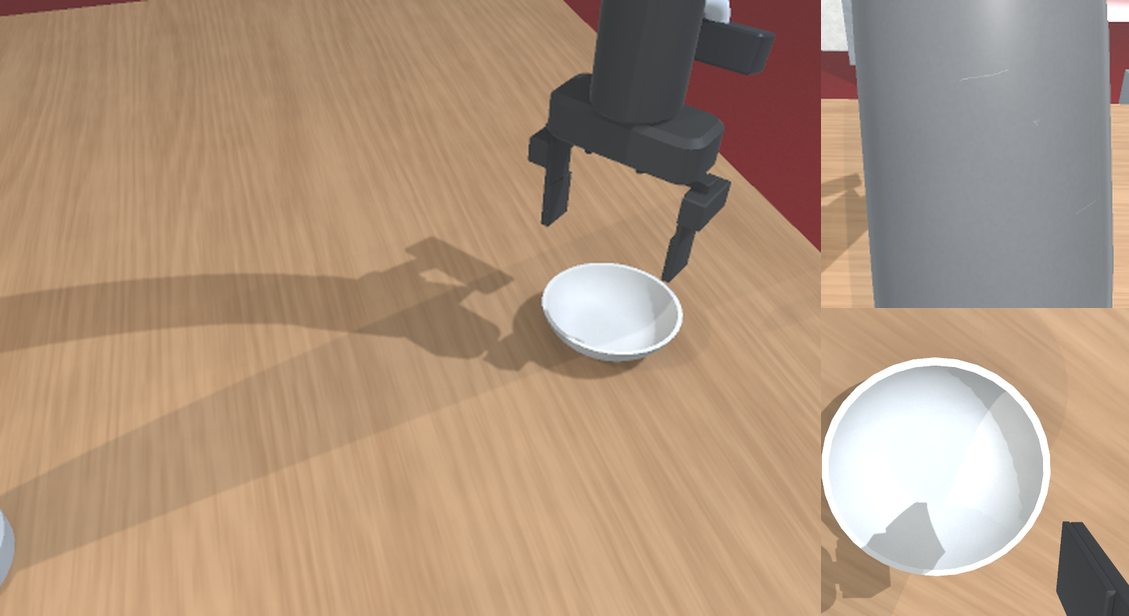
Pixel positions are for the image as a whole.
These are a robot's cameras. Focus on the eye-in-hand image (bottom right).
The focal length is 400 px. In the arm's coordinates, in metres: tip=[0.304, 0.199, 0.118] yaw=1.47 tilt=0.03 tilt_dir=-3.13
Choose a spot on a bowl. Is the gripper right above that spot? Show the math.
Bowl: pixel (936, 466)
Where the gripper would land: (926, 473)
Gap right in the image ~ 0.005 m
Gap up in the image ~ 0.004 m
Image right, in the arm's axes = (cos(yaw), sin(yaw)) = (cos(1.47), sin(1.47)) = (0.101, 0.995)
Image up, in the arm's axes = (-sin(yaw), cos(yaw)) = (-0.995, 0.101)
Move = gap right * image right + gap up * image up = 0.005 * (0.101, 0.995) + 0.004 * (-0.995, 0.101) = (-0.003, 0.005) m
Target = tip + move = (0.304, 0.199) + (-0.003, 0.005) = (0.301, 0.204) m
Distance to move = sqrt((-0.003)**2 + 0.005**2) = 0.006 m
Lined up (within 0.02 m)? 0.006 < 0.02, so yes
